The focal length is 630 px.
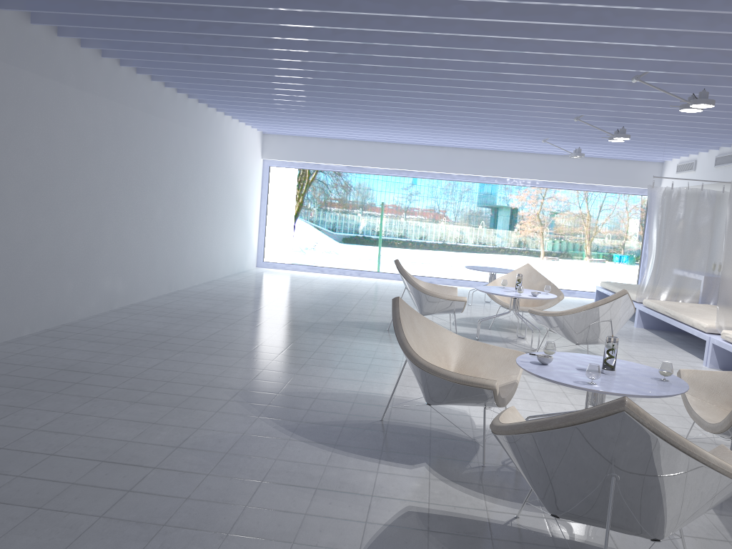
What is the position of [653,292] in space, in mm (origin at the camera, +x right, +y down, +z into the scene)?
(3766, 239, 8317)

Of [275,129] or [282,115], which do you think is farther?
[275,129]

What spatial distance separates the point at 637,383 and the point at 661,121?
16.6 ft

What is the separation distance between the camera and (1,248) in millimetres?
4793

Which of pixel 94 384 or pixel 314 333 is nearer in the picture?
pixel 94 384

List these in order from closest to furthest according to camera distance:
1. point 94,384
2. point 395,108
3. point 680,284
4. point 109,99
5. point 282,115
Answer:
point 94,384 → point 109,99 → point 395,108 → point 680,284 → point 282,115

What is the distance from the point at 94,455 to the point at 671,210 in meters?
7.58

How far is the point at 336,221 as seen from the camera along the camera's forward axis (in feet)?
43.6

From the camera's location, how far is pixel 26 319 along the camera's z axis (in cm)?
516

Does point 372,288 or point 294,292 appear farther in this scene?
point 372,288

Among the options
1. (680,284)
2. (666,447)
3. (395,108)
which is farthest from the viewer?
(680,284)

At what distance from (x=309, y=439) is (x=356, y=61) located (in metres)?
3.31

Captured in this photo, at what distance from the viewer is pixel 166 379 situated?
428 centimetres

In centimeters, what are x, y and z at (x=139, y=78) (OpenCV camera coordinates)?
(-239, -206, 668)

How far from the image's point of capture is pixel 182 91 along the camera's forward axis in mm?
7643

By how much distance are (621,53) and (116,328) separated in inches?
185

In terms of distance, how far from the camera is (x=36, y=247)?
17.1 ft

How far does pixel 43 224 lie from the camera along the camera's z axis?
17.3ft

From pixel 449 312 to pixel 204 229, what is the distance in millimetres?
4172

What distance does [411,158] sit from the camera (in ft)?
36.9

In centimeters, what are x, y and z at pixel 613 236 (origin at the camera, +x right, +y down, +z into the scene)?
(497, -75, 1272)

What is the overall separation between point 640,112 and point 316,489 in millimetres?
5386

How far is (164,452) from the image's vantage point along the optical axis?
3081 mm
